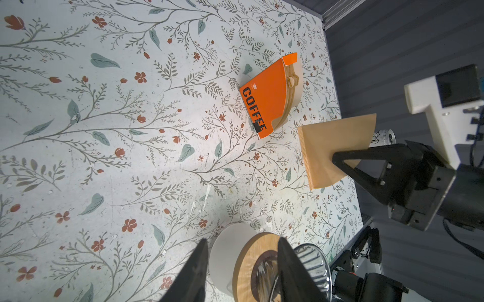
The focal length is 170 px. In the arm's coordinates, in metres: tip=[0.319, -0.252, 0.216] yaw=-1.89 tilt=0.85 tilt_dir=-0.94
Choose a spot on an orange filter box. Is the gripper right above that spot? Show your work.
Orange filter box: at (268, 92)
Where the gripper would land: (166, 210)
Gap right in the image ≈ 0.144 m
Gap up in the image ≈ 0.190 m
Image right, in the arm's axes = (cos(yaw), sin(yaw)) = (cos(-1.89), sin(-1.89)) = (-0.314, -0.949)
Image up, in the arm's axes = (-sin(yaw), cos(yaw)) = (0.949, -0.314)
Move = gap right × image right + gap up × image up = 0.144 × (-0.314, -0.949) + 0.190 × (0.949, -0.314) = (0.135, -0.196) m
Target = tip + move = (0.319, -0.252) + (0.135, -0.196) = (0.454, -0.448) m
Length of the move = √(0.135² + (-0.196)²) = 0.238 m
Lined up (within 0.02 m)? 0.238 ≥ 0.02, so no
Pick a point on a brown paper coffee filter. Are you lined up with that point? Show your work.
Brown paper coffee filter: at (346, 134)
Where the gripper would land: (166, 210)
Gap right in the image ≈ 0.197 m
Gap up in the image ≈ 0.099 m
Image right, in the arm's axes = (cos(yaw), sin(yaw)) = (cos(-1.89), sin(-1.89)) = (-0.314, -0.949)
Image up, in the arm's axes = (-sin(yaw), cos(yaw)) = (0.949, -0.314)
Move = gap right × image right + gap up × image up = 0.197 × (-0.314, -0.949) + 0.099 × (0.949, -0.314) = (0.032, -0.218) m
Target = tip + move = (0.319, -0.252) + (0.032, -0.218) = (0.351, -0.470) m
Length of the move = √(0.032² + (-0.218)²) = 0.220 m
Lined up (within 0.02 m)? 0.220 ≥ 0.02, so no
